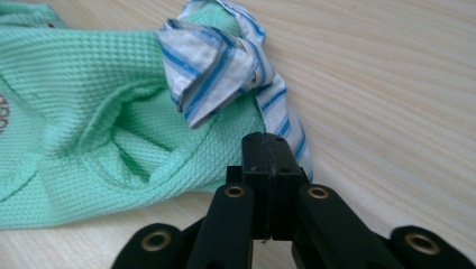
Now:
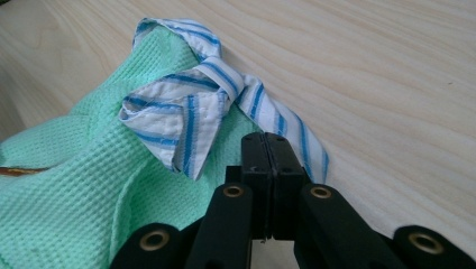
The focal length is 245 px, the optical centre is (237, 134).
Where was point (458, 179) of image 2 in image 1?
[357, 64]
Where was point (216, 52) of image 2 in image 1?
moved
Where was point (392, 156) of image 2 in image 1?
[311, 54]
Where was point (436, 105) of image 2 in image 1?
[344, 21]
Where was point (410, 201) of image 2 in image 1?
[323, 80]
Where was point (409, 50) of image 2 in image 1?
out of view
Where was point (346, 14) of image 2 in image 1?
out of view
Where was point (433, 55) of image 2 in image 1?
out of view
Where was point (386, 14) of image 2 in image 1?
out of view
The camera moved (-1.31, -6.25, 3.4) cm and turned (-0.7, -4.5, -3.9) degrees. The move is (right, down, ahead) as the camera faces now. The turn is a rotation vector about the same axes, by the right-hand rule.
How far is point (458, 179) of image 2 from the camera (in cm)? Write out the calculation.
In image 1: (357, 64)
Lens distortion: small
Corrected for the turn = (357, 64) rotated by (0.7, 4.5, 3.9) degrees = (387, 67)
Parallax in y = 67 - 179 = -112 px
Pixels from centre = 67 - 134 = -67 px
Depth = (focal length × move down - pixels from centre × move ahead) / parallax = (245 × (-6.25) - (-67) × 3.4) / (-112) = (-1531.25 - (-227.8)) / (-112) = -1303.45 / (-112) = 11.6 cm
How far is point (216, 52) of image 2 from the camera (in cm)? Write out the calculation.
In image 1: it moved, so can't triangulate
Estimated depth ≈ 12.4 cm
